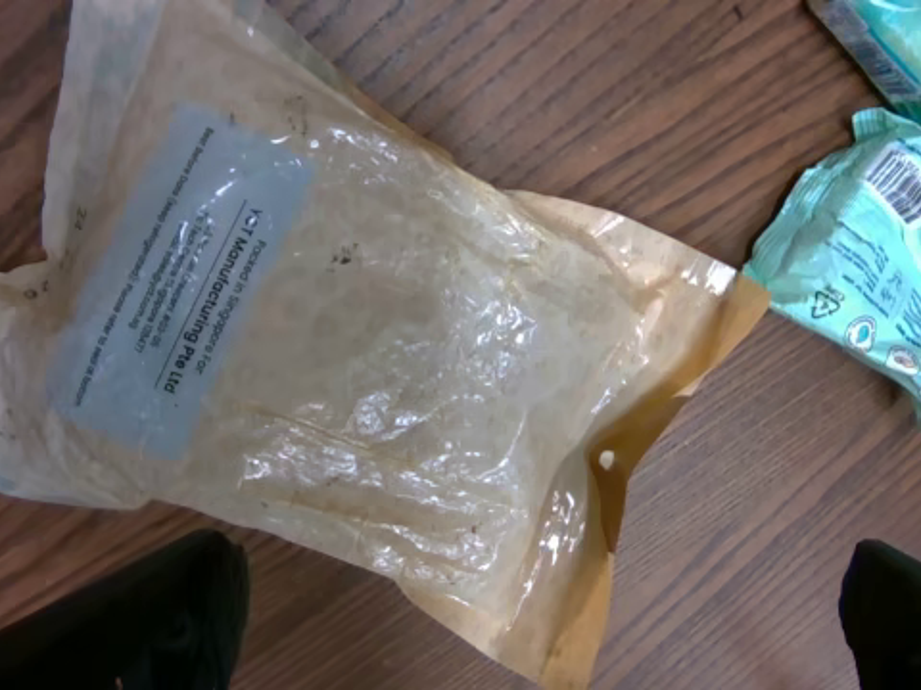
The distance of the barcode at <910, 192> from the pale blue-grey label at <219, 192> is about 0.204 m.
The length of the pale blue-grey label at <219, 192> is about 0.078 m.
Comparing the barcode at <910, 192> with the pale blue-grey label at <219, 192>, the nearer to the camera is the pale blue-grey label.
